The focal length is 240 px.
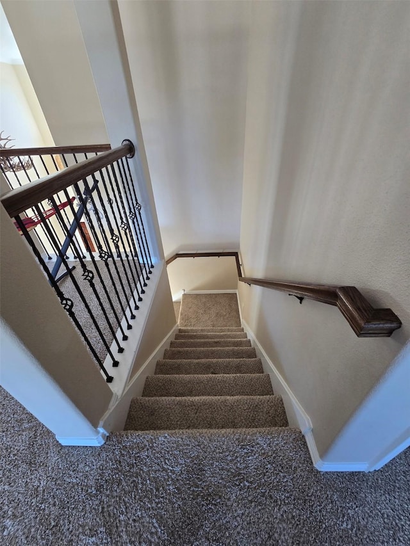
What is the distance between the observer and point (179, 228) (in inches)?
164

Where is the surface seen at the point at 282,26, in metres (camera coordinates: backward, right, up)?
(-1.44, 0.47, 1.49)

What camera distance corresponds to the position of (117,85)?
58.9 inches

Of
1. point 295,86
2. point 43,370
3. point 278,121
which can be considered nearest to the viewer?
point 43,370

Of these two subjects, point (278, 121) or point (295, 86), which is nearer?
point (295, 86)

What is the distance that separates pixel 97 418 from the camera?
1.03m

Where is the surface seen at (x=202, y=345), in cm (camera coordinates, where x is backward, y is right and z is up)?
(-266, -3, -82)

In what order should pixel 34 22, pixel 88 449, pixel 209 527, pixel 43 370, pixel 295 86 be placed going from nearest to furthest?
pixel 43 370
pixel 209 527
pixel 88 449
pixel 295 86
pixel 34 22

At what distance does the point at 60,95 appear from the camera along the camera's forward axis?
2.97m

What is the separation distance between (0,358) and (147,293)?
51.6 inches

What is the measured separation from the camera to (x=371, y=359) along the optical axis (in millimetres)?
634

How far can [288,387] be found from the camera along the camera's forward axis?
1363 mm

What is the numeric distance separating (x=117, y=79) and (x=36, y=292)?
149 cm

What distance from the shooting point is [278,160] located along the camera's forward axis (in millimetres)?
1621

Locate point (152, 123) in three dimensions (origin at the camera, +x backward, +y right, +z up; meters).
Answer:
(-3.22, -0.72, 2.03)

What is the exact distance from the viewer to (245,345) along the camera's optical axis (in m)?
2.78

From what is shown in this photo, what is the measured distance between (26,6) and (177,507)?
4429mm

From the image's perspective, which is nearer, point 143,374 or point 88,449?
point 88,449

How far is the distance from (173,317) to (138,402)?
57.4 inches

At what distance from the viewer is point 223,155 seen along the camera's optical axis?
11.2 feet

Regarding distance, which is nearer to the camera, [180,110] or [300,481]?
[300,481]

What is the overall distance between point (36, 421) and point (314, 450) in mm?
1301

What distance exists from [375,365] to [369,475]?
0.72 m
